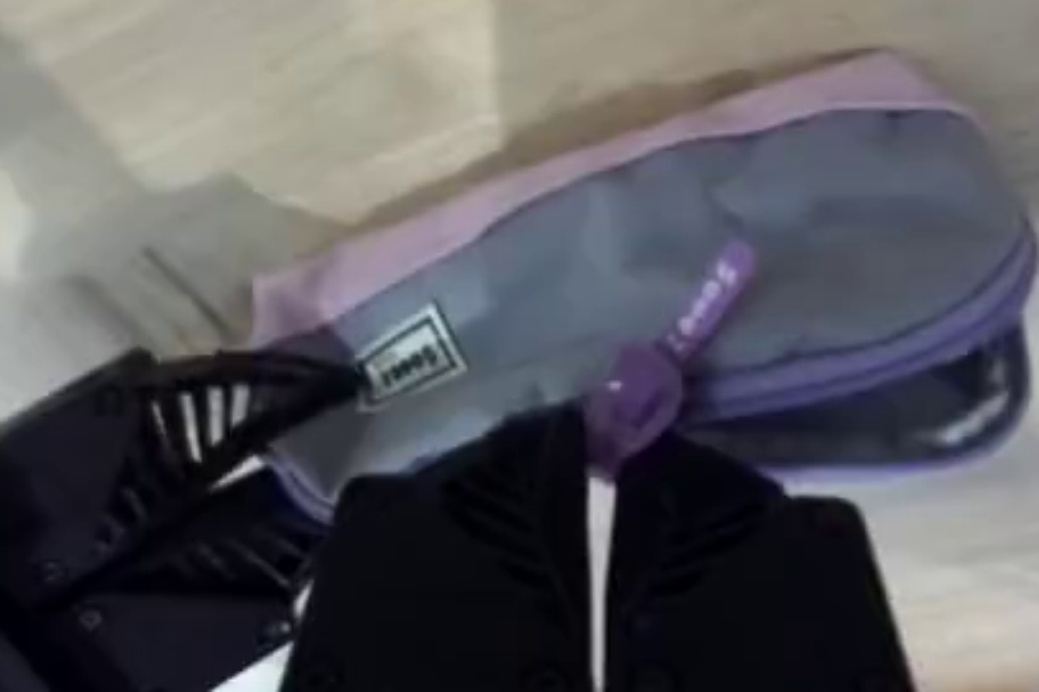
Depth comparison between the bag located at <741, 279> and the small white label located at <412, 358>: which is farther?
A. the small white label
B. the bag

A

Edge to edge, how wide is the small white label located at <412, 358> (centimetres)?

1.9 centimetres.

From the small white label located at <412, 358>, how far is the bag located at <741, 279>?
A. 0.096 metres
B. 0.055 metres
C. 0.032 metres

A

